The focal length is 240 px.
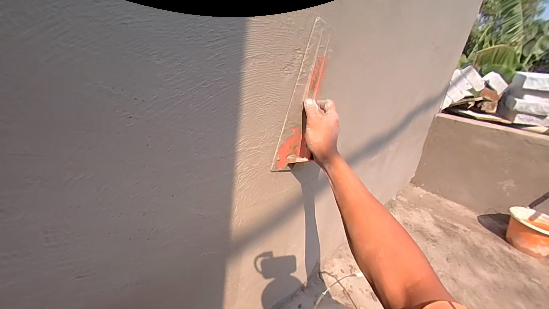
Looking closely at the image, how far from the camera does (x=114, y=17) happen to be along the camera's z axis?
0.229m

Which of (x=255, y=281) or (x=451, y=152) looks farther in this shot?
(x=451, y=152)

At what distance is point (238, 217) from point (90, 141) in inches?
11.19

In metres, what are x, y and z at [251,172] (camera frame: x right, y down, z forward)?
(-0.044, 0.034, 0.453)

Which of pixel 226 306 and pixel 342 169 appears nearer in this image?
pixel 342 169

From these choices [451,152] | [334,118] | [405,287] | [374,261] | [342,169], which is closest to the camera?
[405,287]

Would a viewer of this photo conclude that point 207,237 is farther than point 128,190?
Yes

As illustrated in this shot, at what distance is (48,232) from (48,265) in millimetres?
40

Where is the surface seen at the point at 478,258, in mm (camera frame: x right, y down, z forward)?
(933, 478, 1109)

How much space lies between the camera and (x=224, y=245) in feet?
1.523

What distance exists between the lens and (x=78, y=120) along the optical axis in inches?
9.33

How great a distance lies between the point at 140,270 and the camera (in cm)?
34.5

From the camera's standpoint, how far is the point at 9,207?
0.222 m

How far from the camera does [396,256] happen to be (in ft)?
0.955

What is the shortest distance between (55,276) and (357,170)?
0.876m

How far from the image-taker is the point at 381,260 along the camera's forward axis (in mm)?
299

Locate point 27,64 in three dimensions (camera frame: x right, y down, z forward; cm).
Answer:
(-20.5, -7.5, 20.1)

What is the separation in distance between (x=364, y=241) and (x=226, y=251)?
272mm

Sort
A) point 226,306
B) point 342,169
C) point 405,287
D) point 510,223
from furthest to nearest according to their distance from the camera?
1. point 510,223
2. point 226,306
3. point 342,169
4. point 405,287

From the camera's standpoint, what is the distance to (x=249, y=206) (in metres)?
0.483

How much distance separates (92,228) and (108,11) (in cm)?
23.1

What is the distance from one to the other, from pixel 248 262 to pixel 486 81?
183.3cm

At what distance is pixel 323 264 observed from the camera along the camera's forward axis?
942mm
